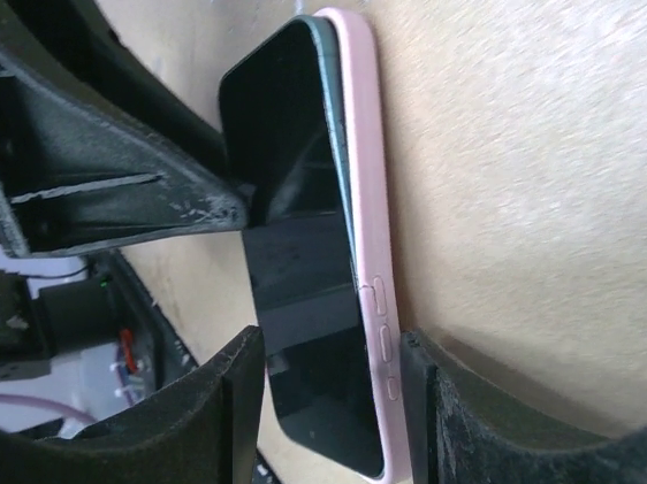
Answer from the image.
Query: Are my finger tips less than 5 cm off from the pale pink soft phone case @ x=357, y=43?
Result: No.
